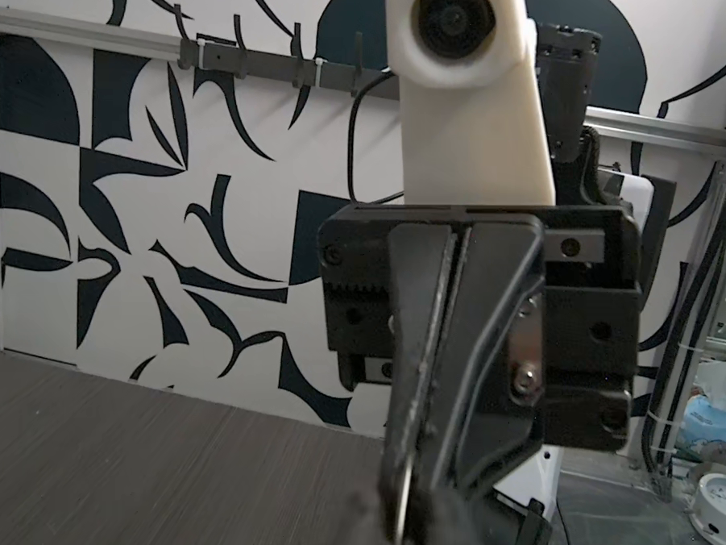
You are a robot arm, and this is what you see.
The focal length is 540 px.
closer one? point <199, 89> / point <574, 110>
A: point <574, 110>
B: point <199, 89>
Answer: A: point <574, 110>
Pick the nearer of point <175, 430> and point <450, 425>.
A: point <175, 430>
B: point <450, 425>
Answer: B: point <450, 425>
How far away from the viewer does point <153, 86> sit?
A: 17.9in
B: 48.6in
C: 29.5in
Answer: C: 29.5in
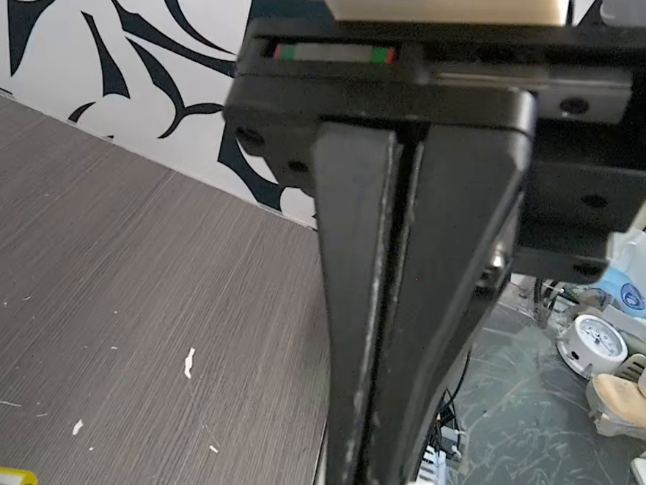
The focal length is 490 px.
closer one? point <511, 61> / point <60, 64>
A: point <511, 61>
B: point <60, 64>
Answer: A: point <511, 61>
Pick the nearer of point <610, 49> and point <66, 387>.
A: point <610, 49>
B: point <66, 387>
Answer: A: point <610, 49>
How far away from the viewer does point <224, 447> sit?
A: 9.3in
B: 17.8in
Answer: B: 17.8in
